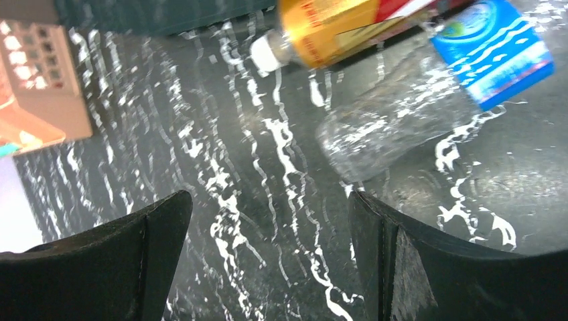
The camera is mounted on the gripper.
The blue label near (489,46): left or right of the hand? Right
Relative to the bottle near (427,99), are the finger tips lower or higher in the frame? Lower
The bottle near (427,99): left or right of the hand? Right
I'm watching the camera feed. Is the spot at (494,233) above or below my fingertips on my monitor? Below
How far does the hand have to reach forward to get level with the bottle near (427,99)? ~6.4 centimetres
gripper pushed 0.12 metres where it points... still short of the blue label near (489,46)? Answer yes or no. No
